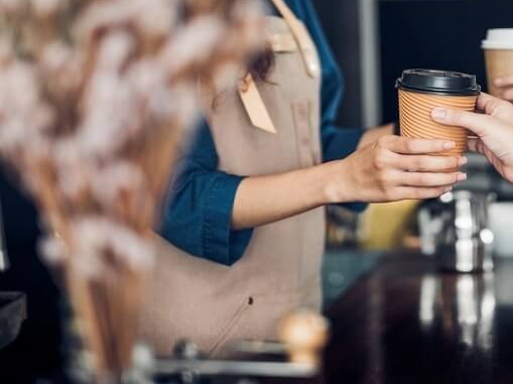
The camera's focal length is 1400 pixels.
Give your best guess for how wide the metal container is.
0.3 ft
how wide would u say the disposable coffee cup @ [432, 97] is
0.3 ft
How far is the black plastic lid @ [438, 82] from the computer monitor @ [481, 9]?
2.7 ft
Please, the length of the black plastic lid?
0.3 ft
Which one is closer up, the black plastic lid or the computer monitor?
the black plastic lid
